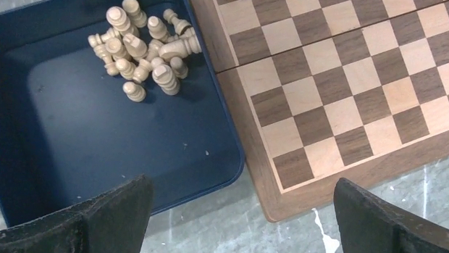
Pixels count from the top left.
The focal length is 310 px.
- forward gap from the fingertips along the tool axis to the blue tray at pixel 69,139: 10 centimeters
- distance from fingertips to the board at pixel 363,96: 19 centimeters
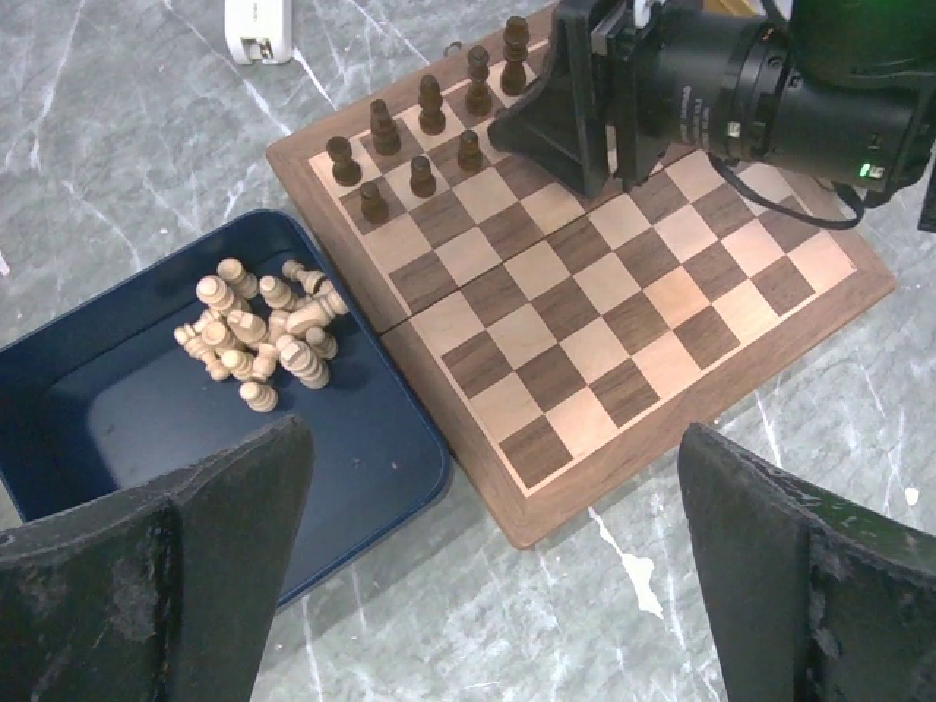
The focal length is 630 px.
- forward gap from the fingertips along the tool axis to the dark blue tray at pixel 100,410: 12 centimeters
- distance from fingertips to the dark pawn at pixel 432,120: 29 centimeters
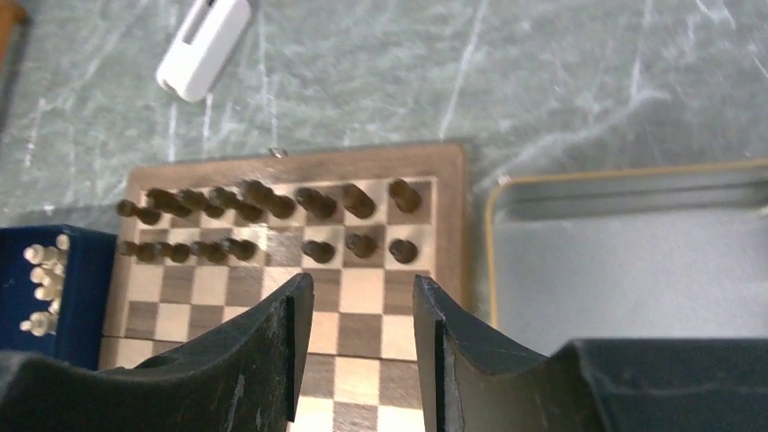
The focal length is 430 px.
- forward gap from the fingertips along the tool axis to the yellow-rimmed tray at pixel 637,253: 8 centimeters
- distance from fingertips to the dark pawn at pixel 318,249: 14 centimeters
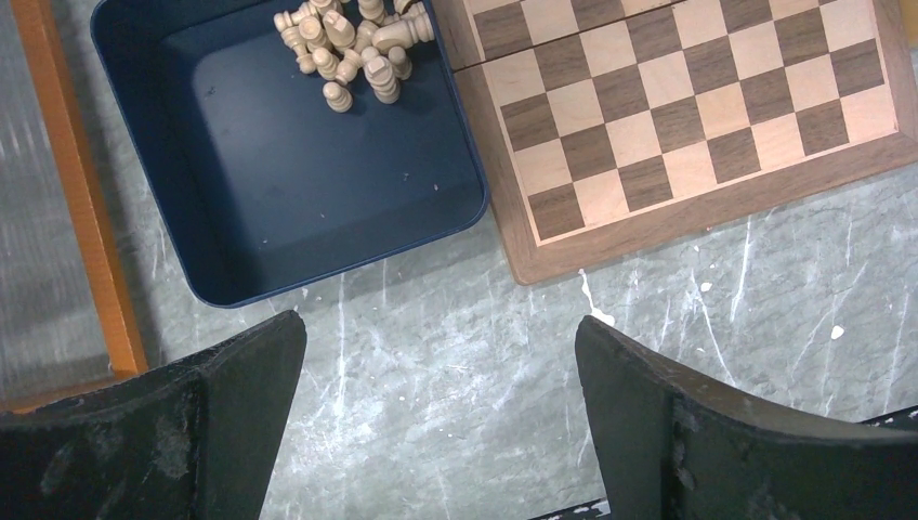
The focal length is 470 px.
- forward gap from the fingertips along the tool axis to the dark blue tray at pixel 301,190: 16 centimeters
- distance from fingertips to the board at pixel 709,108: 26 centimeters
